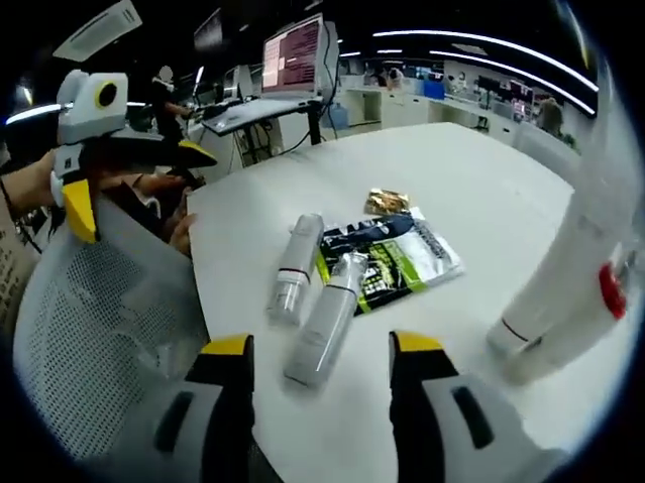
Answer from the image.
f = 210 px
Q1. distance camera the smaller bottle @ (293, 268)
(Unit: inches) Tell me briefly.
A1. I'd say 7.5 inches.

Q2. distance camera pixel (357, 348)
(Unit: inches) Tell me briefly.
A2. I'd say 6.3 inches.

Q3. distance camera the green sachet @ (396, 257)
(Unit: inches) Tell me briefly.
A3. I'd say 8.7 inches.

Q4. distance camera pixel (495, 314)
(Unit: inches) Tell me briefly.
A4. I'd say 6.1 inches.

Q5. distance camera pixel (313, 183)
(Unit: inches) Tell me briefly.
A5. I'd say 14.5 inches.

Q6. distance camera pixel (149, 285)
(Unit: inches) Tell me briefly.
A6. I'd say 6.5 inches.

Q7. the camera and pixel (287, 226) more than 28 inches apart?
A7. No

